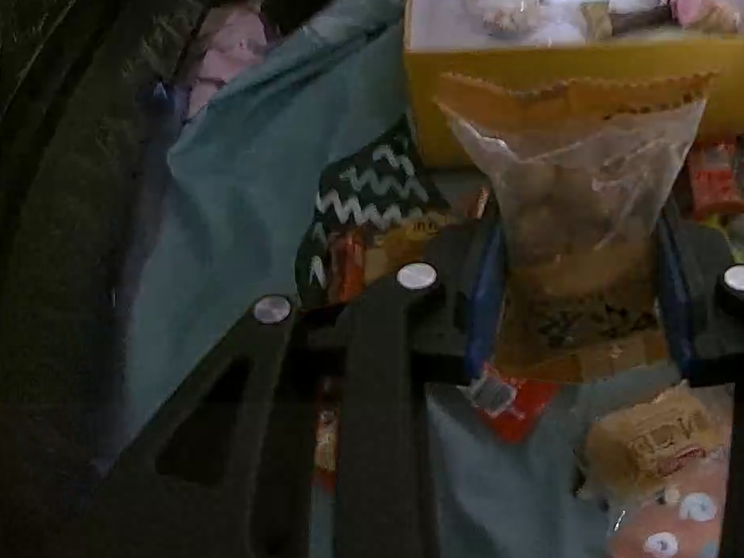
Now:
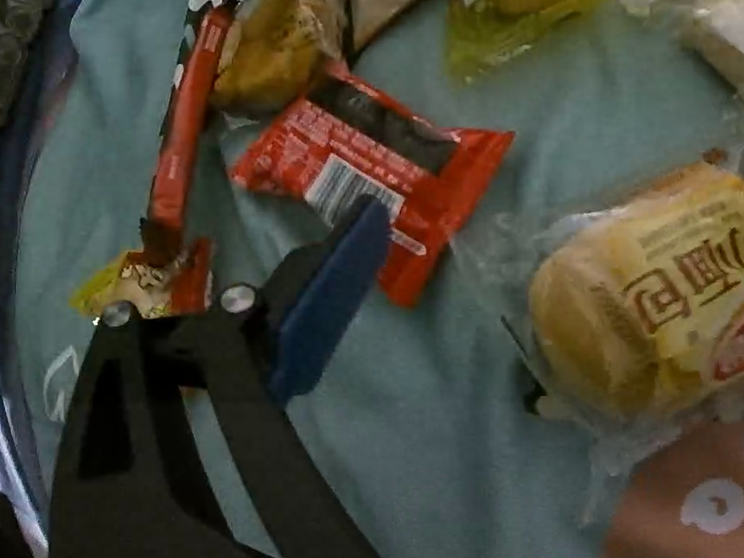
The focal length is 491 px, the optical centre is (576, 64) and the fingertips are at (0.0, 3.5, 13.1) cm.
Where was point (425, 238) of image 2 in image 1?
[524, 411]
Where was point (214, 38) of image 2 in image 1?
[358, 255]
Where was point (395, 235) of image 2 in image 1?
[509, 407]
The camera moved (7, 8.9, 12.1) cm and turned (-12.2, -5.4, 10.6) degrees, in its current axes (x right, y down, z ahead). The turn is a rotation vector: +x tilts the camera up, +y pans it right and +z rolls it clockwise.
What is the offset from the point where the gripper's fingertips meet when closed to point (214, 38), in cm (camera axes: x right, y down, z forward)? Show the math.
Match in image 1: (358, 255)
Lens distortion: too large to triangulate
Depth by eye ≈ 16.9 cm
Right of the camera ≈ -15.6 cm
Down from the camera ≈ -1.1 cm
From the fingertips = (right, down, depth) - fingertips = (-15.6, -1.1, 16.9) - (0.0, 3.5, 13.1) = (-15.6, -4.6, 3.8) cm
Would closing now pinch that exact spot? no
